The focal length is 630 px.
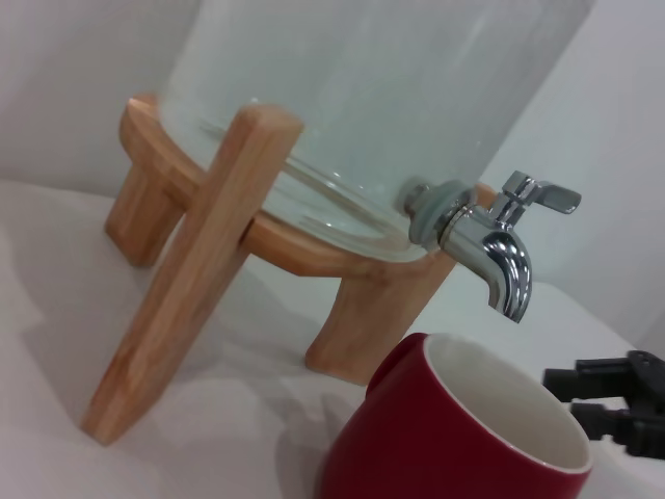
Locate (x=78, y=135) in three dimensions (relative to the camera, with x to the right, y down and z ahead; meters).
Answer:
(-0.147, -0.070, 0.380)

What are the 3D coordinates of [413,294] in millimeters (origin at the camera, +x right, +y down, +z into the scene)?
(48, 23, 348)

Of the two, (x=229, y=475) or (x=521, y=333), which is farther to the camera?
(x=521, y=333)

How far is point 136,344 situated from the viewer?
0.733 feet

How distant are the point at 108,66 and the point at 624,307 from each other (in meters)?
0.875

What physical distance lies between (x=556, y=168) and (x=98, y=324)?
541mm

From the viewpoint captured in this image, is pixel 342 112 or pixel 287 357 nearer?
pixel 342 112

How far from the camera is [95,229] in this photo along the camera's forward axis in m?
0.373

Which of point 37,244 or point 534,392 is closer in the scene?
point 534,392

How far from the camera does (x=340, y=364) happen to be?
36.4cm

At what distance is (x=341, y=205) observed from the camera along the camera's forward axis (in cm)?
27.7

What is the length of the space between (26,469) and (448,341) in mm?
164

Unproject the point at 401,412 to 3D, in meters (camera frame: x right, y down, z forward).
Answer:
(0.028, 0.059, 0.235)

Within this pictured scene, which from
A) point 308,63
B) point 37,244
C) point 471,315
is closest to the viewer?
point 308,63

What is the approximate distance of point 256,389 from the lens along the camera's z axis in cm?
32.2

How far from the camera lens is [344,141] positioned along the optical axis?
25.2 centimetres

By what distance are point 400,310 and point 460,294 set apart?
0.956 ft

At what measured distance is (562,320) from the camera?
744 mm

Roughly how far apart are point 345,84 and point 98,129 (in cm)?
20.4

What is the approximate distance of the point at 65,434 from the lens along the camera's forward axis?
23.8 centimetres

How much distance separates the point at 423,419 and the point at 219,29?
0.170m

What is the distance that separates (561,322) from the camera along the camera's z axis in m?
0.732

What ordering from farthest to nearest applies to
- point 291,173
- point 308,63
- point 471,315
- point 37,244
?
point 471,315 > point 37,244 > point 291,173 > point 308,63
